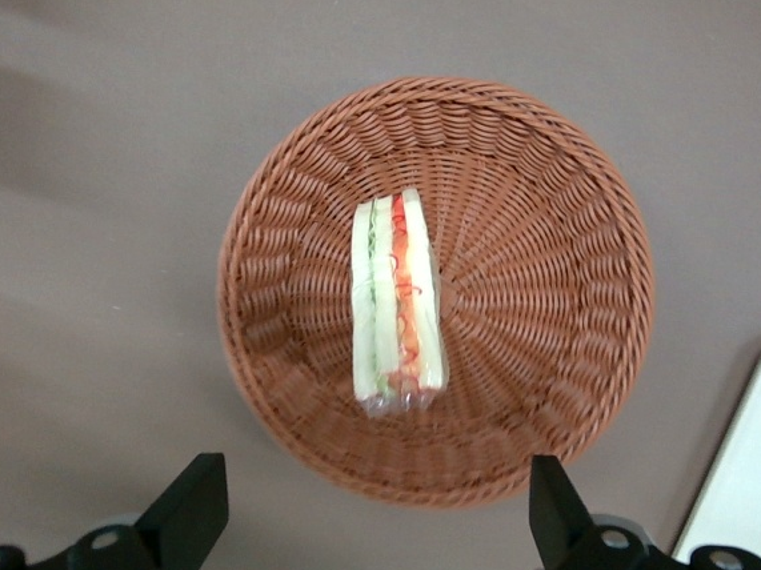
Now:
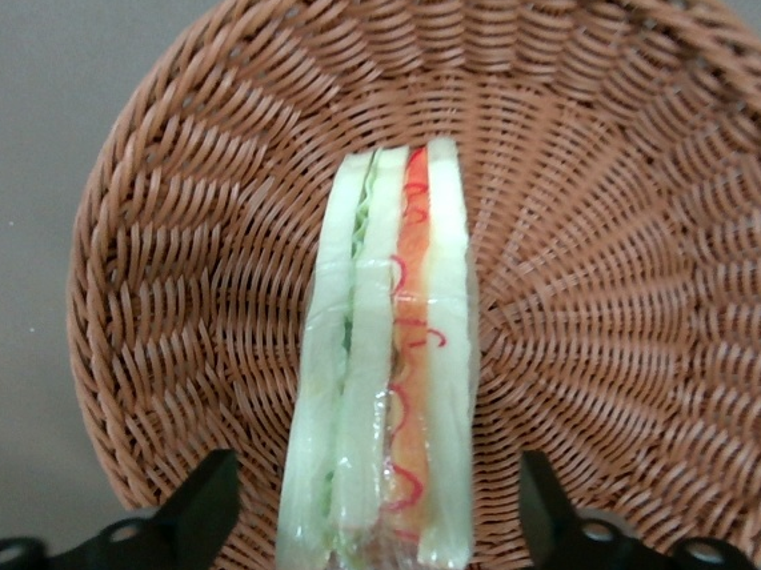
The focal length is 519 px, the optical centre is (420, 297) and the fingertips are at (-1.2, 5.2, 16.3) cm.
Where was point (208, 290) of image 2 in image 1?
[286, 293]
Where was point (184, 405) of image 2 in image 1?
[281, 362]
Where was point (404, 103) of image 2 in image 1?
[386, 170]
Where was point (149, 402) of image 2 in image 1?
[264, 360]
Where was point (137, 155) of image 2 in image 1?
[249, 222]
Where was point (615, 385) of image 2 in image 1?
[534, 318]
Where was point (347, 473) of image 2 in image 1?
[382, 353]
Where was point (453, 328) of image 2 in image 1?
[423, 283]
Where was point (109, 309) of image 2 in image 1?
[240, 306]
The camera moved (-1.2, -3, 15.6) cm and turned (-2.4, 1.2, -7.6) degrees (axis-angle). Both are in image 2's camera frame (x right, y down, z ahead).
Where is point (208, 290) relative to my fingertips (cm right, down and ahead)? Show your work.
Same point in image 1: (286, 293)
Lens distortion: small
Without the rotation = (286, 293) rotated by (2.4, -1.2, 7.6) degrees = (277, 253)
Parallax in x = 277 - 208 = 69 px
Pixels from centre = 277 - 420 = -143 px
Depth = (focal length · move right - pixels from centre · move ahead) / parallax = (519 · (-1.2) - (-143) · 15.6) / 69 = (-622.8 - (-2230.8)) / 69 = 1608 / 69 = 23.3 cm
Right of the camera = (x - centre x) · depth / focal length = (208 - 420) · 23.3 / 519 = -9.5 cm
Down from the camera = (y - centre y) · depth / focal length = (290 - 297) · 23.3 / 519 = -0.3 cm
From the fingertips = (right, down, depth) - fingertips = (-9.5, -0.3, 23.3) - (-1.2, 5.2, 16.3) = (-8.3, -5.5, 7.0) cm
Between the fingers? no
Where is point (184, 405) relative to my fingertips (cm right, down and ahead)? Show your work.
Same point in image 1: (281, 362)
Lens distortion: small
Without the rotation = (281, 362) rotated by (2.4, -1.2, 7.6) degrees = (264, 321)
Parallax in y = 321 - 405 = -84 px
Pixels from centre = 321 - 297 = 24 px
Depth = (focal length · move down - pixels from centre · move ahead) / parallax = (519 · (-3) - 24 · 15.6) / (-84) = (-1557 - 374.4) / (-84) = -1931.4 / (-84) = 23.0 cm
Right of the camera = (x - centre x) · depth / focal length = (184 - 420) · 23.0 / 519 = -10.5 cm
Down from the camera = (y - centre y) · depth / focal length = (405 - 297) · 23.0 / 519 = 4.8 cm
From the fingertips = (right, down, depth) - fingertips = (-10.5, 4.8, 23.0) - (-1.2, 5.2, 16.3) = (-9.3, -0.4, 6.7) cm
Between the fingers? no
